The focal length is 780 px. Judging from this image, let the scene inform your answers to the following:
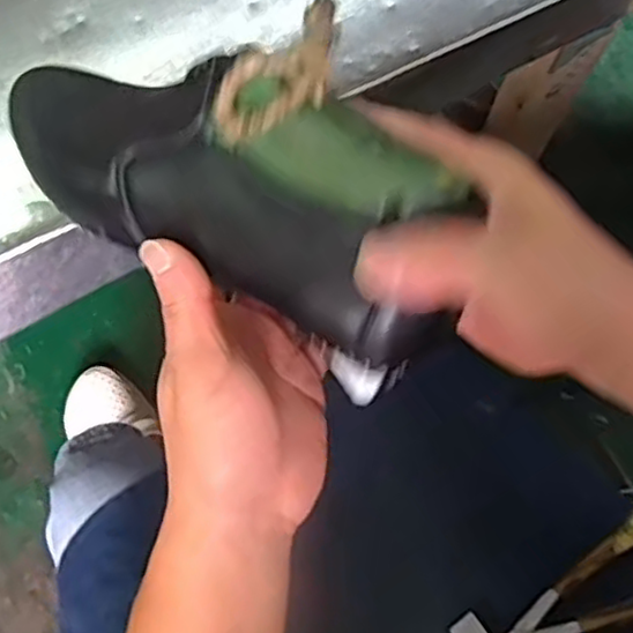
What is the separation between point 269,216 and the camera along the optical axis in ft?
1.017

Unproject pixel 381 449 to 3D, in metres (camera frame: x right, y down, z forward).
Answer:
(0.043, 0.088, 0.543)

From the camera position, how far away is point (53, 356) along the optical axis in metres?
1.106

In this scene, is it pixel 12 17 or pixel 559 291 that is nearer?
pixel 559 291

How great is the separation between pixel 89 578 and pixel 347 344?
31.1 cm

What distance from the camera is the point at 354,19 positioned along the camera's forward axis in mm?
467

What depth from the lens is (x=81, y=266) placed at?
0.428 meters

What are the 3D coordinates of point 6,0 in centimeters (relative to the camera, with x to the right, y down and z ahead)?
(-19.3, -19.7, 45.3)

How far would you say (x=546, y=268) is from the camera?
297mm

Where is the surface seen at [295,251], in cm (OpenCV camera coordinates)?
(-0.9, -2.7, 30.9)

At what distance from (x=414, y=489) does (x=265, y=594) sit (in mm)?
224

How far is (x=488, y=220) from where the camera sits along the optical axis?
0.293 m

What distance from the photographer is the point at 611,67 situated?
4.201ft

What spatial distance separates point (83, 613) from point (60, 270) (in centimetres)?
23.7

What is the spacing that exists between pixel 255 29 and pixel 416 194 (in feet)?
0.767

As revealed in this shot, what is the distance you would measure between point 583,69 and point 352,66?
54.4 cm

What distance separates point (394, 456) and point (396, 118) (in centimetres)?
28.5

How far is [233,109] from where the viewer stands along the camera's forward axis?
0.306m

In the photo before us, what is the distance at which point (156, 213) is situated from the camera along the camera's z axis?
32.7 cm
